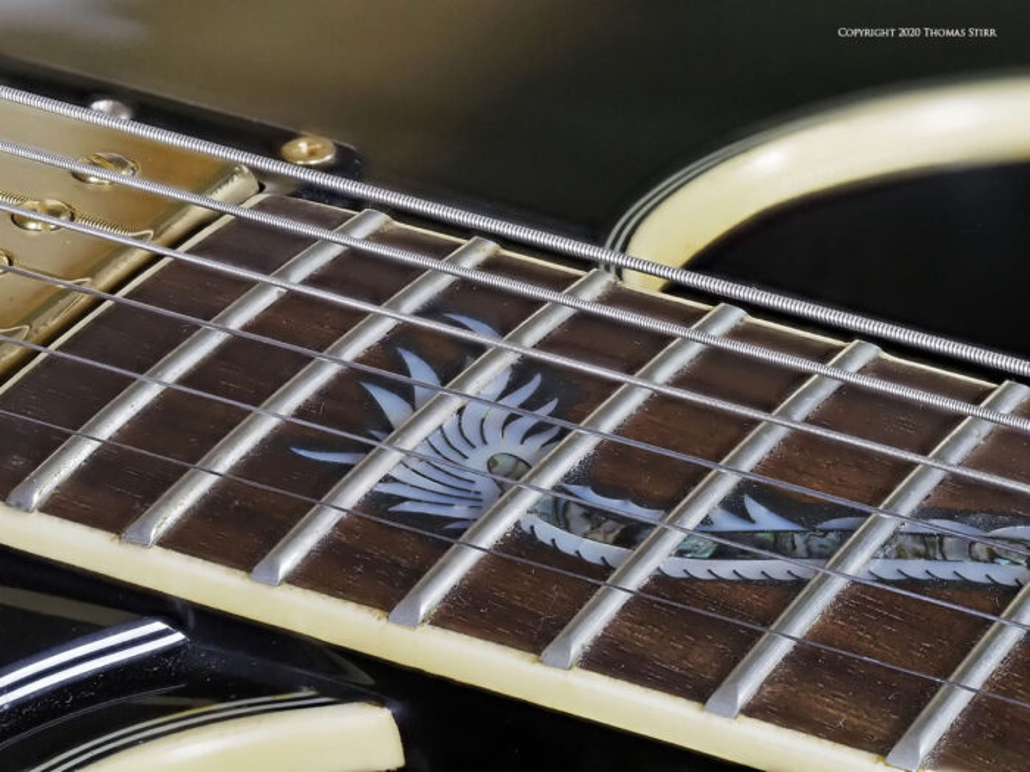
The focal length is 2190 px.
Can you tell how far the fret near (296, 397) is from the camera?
0.181 meters

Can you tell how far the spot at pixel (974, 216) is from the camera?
0.211 meters

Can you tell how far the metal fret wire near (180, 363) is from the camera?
0.185 meters

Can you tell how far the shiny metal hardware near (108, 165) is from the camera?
0.213 meters

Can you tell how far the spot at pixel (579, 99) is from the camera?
0.222 meters

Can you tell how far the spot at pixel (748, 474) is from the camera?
0.173 meters

